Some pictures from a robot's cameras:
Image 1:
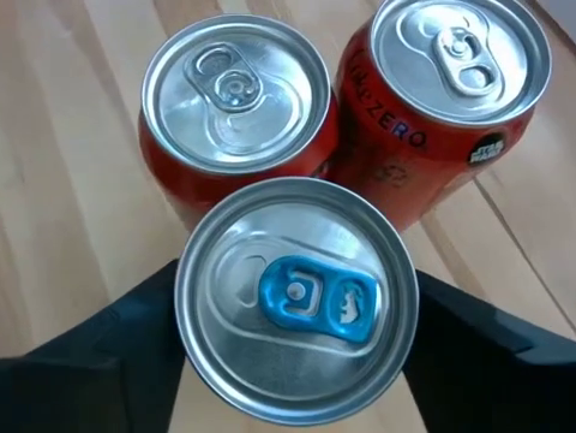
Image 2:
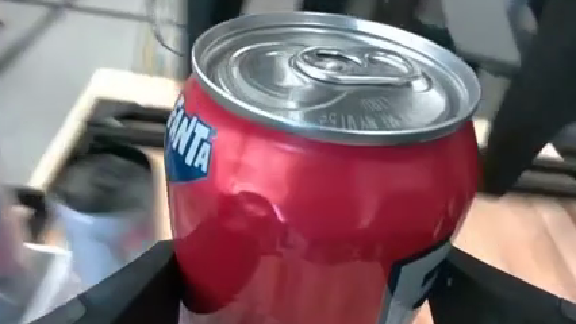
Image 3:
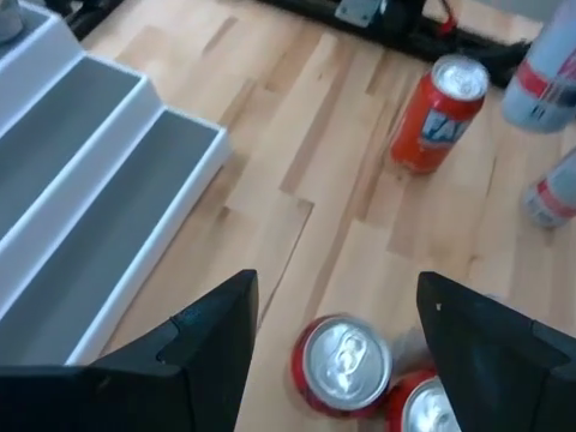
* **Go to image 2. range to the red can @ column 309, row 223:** 6.9 centimeters.
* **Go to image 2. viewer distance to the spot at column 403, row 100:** 8.0 centimeters.
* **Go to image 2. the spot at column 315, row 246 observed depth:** 7.1 centimeters.
